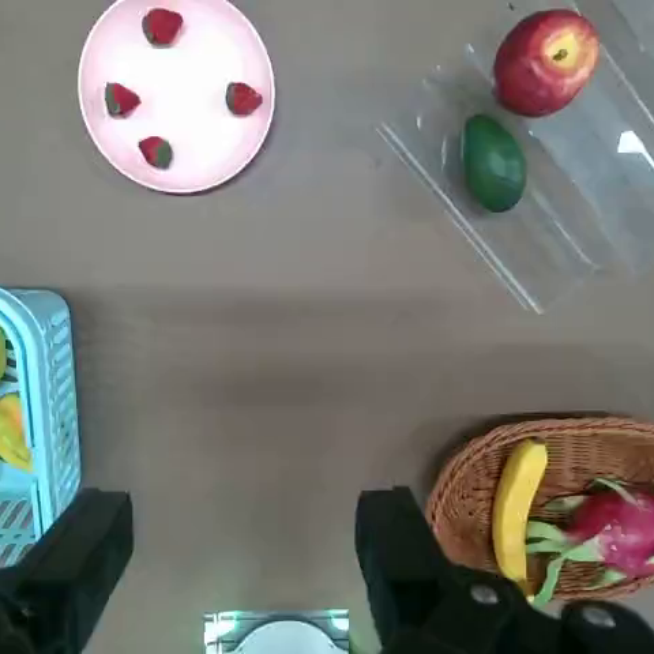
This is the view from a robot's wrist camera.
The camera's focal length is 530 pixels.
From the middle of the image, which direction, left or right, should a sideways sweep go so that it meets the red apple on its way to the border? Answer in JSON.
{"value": "right"}
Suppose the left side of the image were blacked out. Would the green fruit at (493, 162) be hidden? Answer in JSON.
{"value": "no"}
